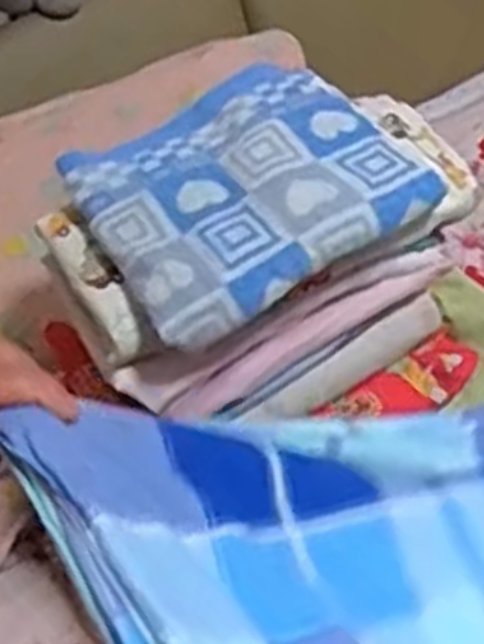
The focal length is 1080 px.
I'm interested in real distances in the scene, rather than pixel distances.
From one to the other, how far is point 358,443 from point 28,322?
54.8 cm

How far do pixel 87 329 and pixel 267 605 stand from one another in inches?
18.24

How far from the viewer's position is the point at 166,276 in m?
0.83

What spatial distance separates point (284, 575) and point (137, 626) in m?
0.11

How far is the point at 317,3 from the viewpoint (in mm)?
1637

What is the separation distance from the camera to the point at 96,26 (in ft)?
4.80

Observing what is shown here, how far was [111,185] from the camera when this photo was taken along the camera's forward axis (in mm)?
893

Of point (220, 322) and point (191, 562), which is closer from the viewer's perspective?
point (191, 562)

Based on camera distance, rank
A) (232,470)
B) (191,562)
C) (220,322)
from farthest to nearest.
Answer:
1. (220,322)
2. (232,470)
3. (191,562)

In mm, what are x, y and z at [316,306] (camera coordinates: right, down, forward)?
(62, -13, 899)

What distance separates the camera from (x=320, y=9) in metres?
1.64

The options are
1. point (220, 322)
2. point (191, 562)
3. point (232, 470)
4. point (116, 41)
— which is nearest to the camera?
point (191, 562)

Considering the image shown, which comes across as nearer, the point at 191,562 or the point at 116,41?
the point at 191,562

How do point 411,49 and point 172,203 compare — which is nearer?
point 172,203

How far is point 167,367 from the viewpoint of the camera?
0.88m

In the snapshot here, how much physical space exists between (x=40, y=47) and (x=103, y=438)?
1070 mm

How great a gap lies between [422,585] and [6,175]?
2.730ft

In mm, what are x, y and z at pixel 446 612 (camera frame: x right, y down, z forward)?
(101, 143, 536)

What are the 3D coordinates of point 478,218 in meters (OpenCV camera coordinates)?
(0.342, -0.150, 1.559)

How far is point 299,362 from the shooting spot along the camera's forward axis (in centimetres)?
92.3

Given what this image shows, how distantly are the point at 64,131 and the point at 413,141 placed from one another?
1.574ft

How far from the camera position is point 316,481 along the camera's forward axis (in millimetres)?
531

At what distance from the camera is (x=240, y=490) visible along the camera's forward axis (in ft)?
1.64
